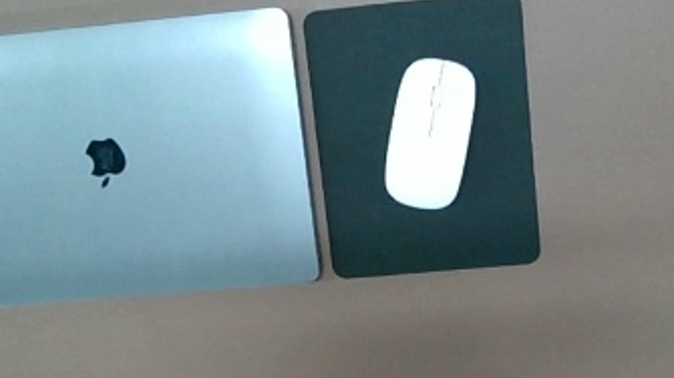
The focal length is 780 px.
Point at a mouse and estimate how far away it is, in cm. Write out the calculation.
Pixel: (429, 141)
Edge pixels: (417, 208), (442, 60)
Size in pixels = √((442 − 417)² + (208 − 60)²) = 150 px
Actual size ≈ 11.4 cm
Distance = focal length × actual size / size in pixels = 780 × 11.4 / 150 = 59.3 cm
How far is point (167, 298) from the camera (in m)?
0.62
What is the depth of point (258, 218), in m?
0.60
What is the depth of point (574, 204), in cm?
59.7
